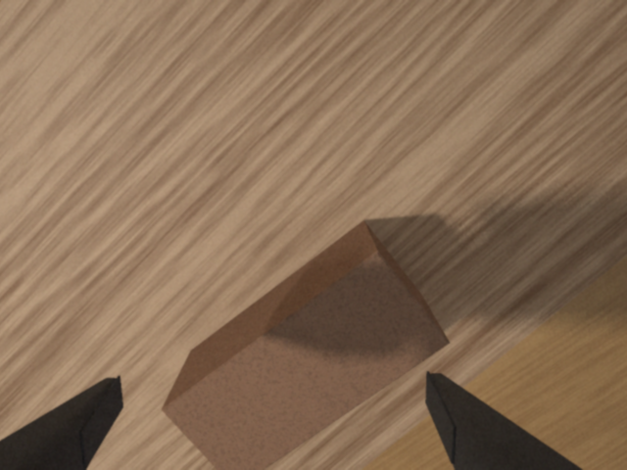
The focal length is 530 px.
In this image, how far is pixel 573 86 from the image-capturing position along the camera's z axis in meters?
0.251

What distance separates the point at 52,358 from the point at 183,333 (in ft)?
0.242

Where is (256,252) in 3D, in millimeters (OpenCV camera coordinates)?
(-29, 9, 269)

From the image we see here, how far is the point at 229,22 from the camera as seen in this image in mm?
244

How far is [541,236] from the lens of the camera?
268mm

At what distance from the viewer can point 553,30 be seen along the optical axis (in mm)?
245

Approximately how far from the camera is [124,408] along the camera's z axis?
0.953 feet

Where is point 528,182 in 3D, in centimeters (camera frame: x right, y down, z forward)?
(10.4, -2.5, 26.2)

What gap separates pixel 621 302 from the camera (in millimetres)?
278

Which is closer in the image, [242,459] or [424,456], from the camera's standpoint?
[242,459]

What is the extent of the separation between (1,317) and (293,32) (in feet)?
0.692

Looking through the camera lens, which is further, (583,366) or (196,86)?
(583,366)

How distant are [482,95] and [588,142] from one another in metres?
0.056

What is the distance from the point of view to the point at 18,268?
0.890 ft

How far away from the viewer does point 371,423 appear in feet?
0.959

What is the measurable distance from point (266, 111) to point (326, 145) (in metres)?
0.033

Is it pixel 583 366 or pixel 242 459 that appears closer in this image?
pixel 242 459
